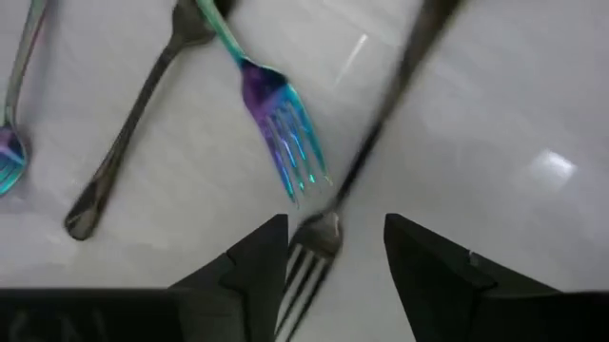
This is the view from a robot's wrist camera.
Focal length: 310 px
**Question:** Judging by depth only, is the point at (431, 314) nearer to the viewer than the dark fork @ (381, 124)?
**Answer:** yes

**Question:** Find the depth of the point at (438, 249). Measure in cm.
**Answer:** 7.6 centimetres

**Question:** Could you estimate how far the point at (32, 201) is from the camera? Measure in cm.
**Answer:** 20.0 centimetres

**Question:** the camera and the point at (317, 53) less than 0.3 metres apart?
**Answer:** yes

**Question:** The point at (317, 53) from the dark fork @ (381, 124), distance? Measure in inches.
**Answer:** 1.7 inches

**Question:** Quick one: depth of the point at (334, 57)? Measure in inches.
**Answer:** 5.4 inches

